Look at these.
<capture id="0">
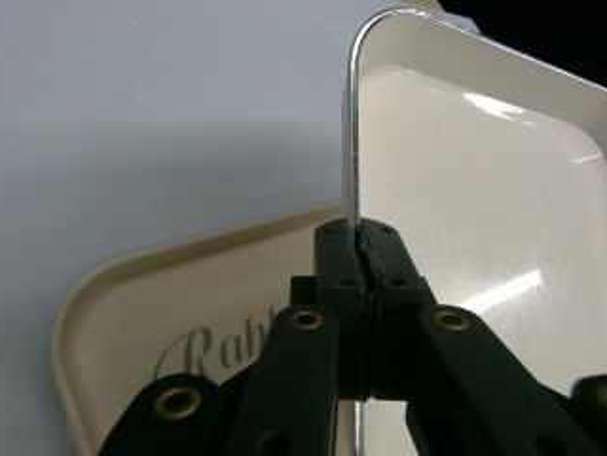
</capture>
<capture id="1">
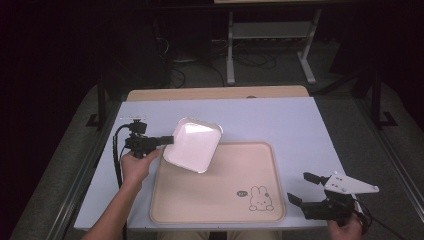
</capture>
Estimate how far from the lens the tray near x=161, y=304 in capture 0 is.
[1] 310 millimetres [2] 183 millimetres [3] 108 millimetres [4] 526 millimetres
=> 2
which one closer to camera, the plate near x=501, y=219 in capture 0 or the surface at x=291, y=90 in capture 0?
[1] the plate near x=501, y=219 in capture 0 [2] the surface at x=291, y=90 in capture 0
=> 1
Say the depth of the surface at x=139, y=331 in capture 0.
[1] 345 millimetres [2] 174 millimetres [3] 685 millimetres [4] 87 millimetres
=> 2
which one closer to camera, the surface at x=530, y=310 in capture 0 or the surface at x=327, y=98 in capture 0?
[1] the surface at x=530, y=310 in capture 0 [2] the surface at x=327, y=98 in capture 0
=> 1
